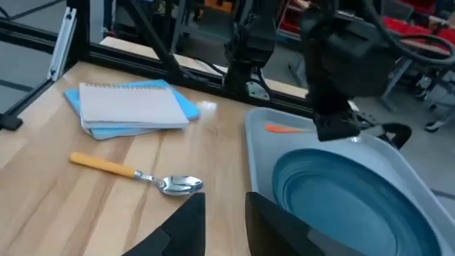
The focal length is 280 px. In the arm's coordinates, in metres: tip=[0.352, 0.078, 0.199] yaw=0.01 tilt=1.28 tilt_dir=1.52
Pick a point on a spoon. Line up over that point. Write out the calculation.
Spoon: pixel (176, 185)
Spot straight below the gripper: below the image
Offset right in the image ~ -0.005 m
Offset up in the image ~ 0.197 m
Image right, in the arm's axes = (cos(yaw), sin(yaw)) = (cos(0.01), sin(0.01)) = (1.000, 0.010)
Image up, in the arm's axes = (-sin(yaw), cos(yaw)) = (-0.010, 1.000)
Move = offset right * image right + offset up * image up = -0.005 * (1.000, 0.010) + 0.197 * (-0.010, 1.000) = (-0.007, 0.197) m
Target = tip + move = (0.352, 0.078) + (-0.007, 0.197) = (0.345, 0.275) m
Distance to move = sqrt((-0.007)**2 + 0.197**2) = 0.197 m
Already lined up (within 0.02 m)? 0.197 >= 0.02, so no
